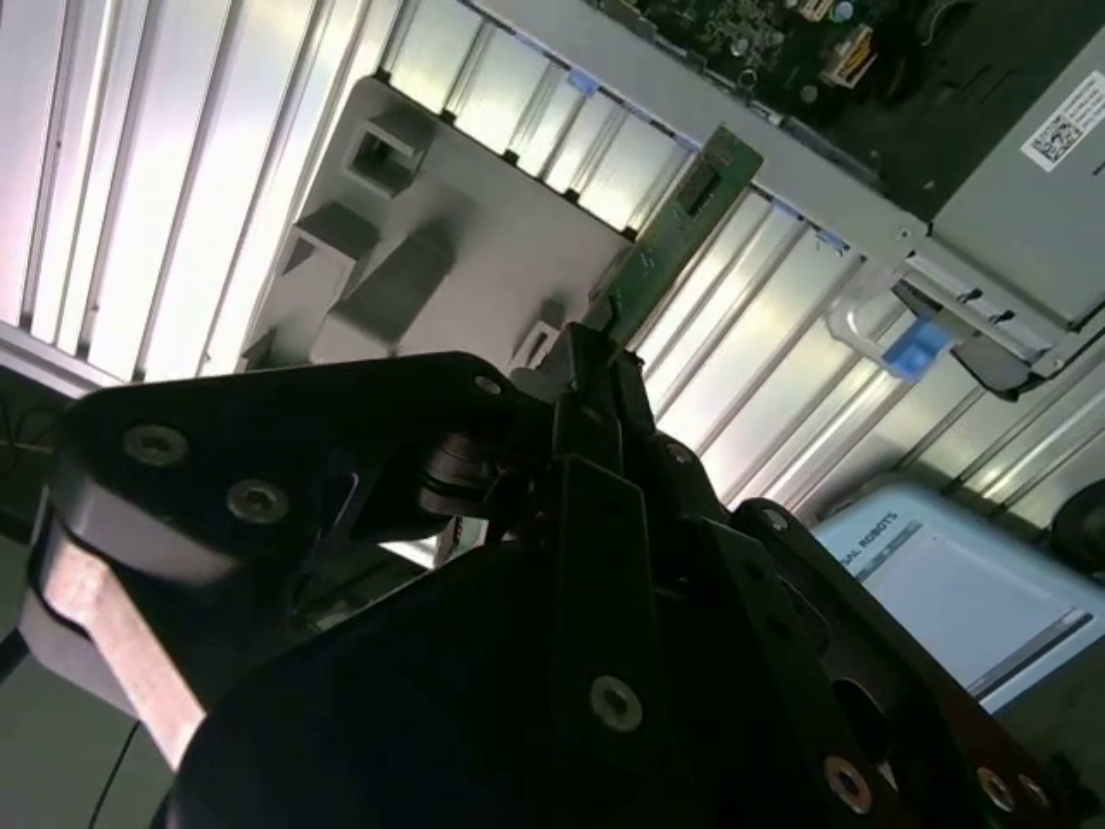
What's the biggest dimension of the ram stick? Estimated 55 mm.
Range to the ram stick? 161 mm, roughly.
